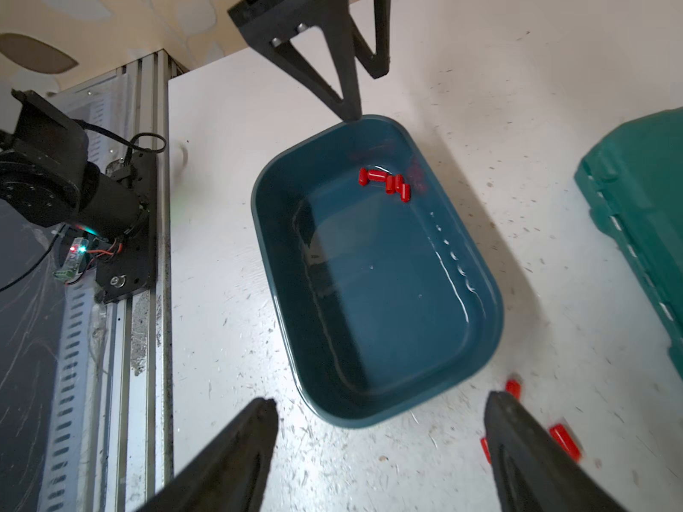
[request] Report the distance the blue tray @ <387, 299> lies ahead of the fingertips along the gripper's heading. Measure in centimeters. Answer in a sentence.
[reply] The approach depth from the fingertips to the blue tray @ <387, 299> is about 17.3 cm.
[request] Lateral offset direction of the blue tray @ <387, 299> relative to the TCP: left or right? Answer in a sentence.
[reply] In this image, the blue tray @ <387, 299> sits on the gripper's right.
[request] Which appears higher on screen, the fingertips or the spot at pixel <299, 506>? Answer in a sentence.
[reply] In the image, the fingertips appear higher than the spot at pixel <299, 506>.
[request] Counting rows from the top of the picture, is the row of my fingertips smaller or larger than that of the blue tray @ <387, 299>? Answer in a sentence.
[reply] The row number is larger for the fingertips.
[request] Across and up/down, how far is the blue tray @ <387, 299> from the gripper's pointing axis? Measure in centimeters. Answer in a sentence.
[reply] To line the gripper up with the blue tray @ <387, 299> in its own frame, it should move 1.1 cm to the right and 8.0 cm down.
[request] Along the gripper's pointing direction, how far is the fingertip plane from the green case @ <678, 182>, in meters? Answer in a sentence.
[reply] The green case @ <678, 182> lies ahead of the gripper tips, along the gripper axis, by 0.162 m.
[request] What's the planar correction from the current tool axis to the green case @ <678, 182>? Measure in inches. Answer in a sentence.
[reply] To line the gripper up with the green case @ <678, 182> in its own frame, it should move 9.2 in to the right and 1.3 in up.
